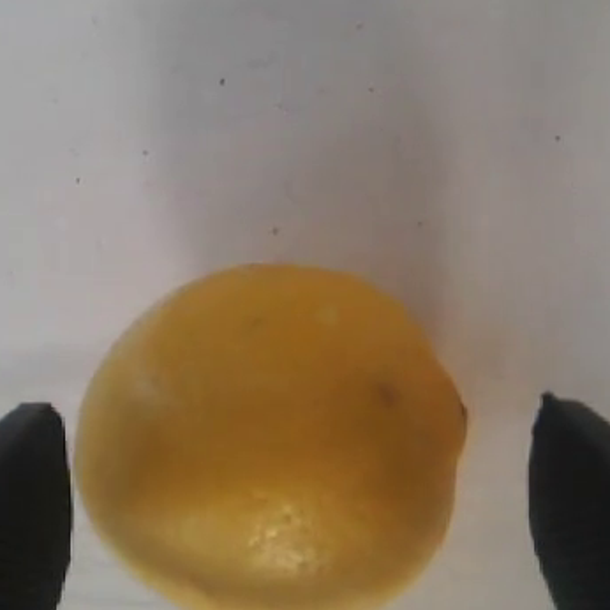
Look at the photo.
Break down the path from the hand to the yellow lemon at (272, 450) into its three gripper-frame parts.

0.1 in left, 0.2 in up, 0.1 in back

